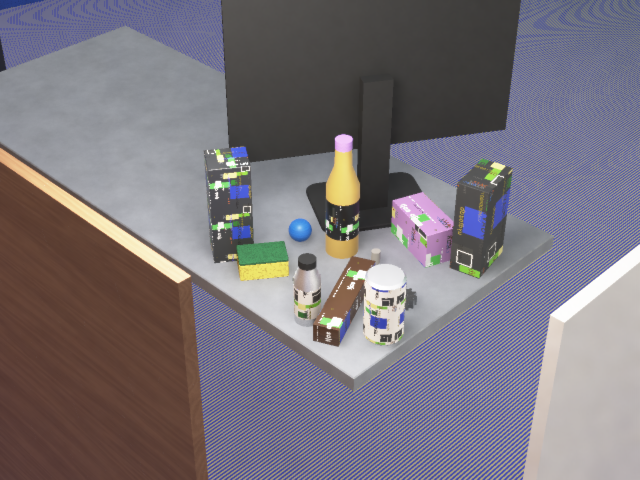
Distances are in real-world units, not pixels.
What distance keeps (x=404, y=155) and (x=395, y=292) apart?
2.320 meters

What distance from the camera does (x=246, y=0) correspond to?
1.756m

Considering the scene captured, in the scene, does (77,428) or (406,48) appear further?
(406,48)

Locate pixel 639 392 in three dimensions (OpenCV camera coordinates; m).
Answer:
(0.481, 0.230, 1.608)

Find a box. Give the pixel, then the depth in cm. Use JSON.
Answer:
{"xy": [342, 303], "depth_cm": 175.9}

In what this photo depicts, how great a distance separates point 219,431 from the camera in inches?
110.50

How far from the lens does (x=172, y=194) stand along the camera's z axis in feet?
6.853

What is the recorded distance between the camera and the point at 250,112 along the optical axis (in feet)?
6.162

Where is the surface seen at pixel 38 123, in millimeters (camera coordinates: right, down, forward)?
(-610, -253, 2314)

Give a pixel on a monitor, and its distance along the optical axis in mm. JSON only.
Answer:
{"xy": [364, 82], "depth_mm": 1872}

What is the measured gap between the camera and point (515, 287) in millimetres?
3306

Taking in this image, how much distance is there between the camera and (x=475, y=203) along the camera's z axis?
5.884ft

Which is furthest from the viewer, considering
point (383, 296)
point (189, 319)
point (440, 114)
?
point (440, 114)

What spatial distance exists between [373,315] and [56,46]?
3373 mm

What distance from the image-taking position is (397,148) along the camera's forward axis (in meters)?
3.983

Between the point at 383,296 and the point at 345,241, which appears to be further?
the point at 345,241

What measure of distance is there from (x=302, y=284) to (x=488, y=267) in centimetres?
37.4

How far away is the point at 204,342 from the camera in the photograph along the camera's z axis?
3.093 metres

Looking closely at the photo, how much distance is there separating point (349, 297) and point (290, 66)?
1.360ft
